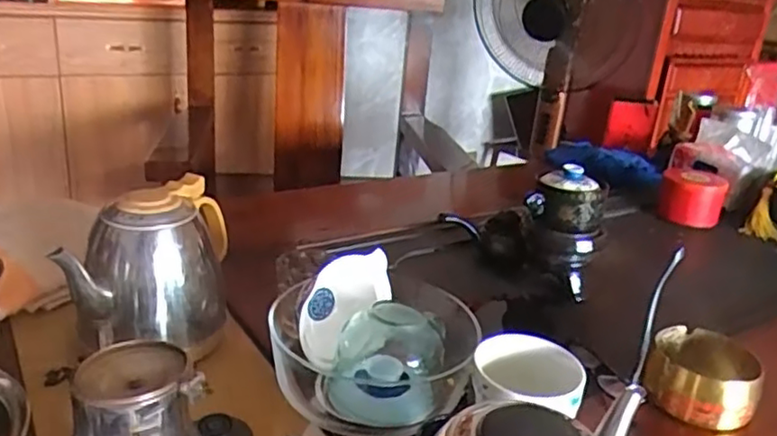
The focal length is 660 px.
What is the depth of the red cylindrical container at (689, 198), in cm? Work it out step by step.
Edge pixels: (659, 188), (723, 203)
Real size ~ 11.3 cm
Size in the image = sqrt((723 - 659)**2 + (203 - 188)**2) = 66 px
Distance from the camera = focal length * real size / size in the image = 660 * 11.3 / 66 = 113.0 cm
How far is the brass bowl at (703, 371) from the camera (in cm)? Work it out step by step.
Edge pixels: (646, 361), (761, 395)
Real size ~ 11.2 cm
Size in the image = sqrt((761 - 646)**2 + (395 - 361)**2) = 120 px
Distance from the camera = focal length * real size / size in the image = 660 * 11.2 / 120 = 61.6 cm
